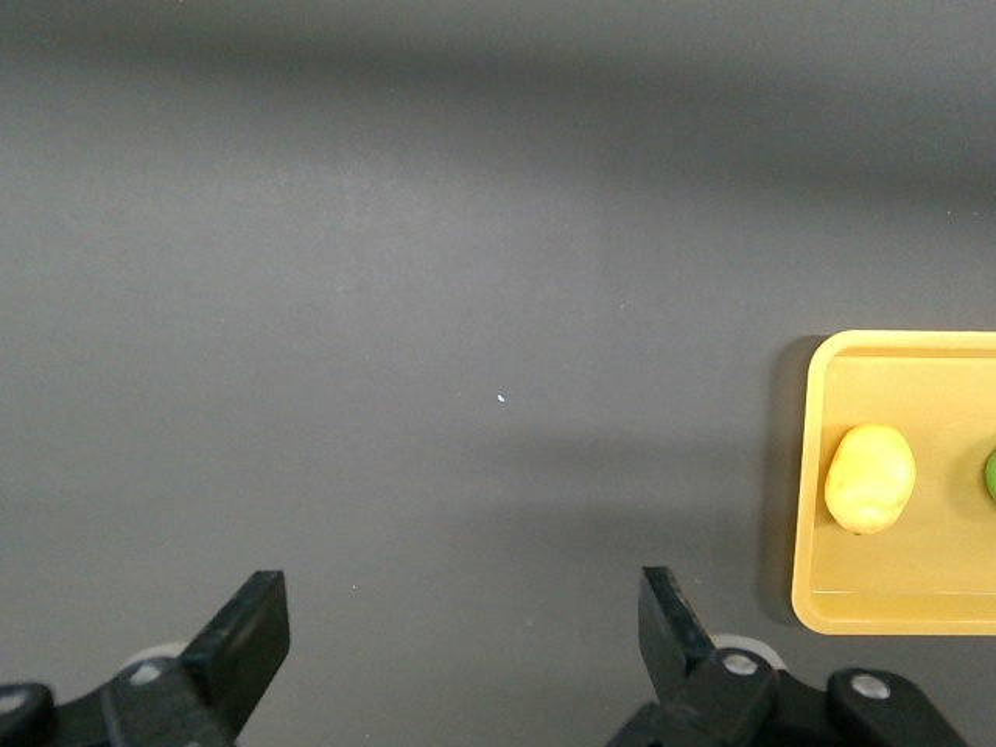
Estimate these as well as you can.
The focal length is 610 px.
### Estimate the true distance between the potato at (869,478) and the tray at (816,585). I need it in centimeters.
12.1 centimeters

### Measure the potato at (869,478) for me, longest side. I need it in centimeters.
9.4 centimeters

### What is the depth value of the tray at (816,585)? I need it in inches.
21.3 inches

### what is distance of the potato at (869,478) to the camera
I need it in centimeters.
48.3 centimeters

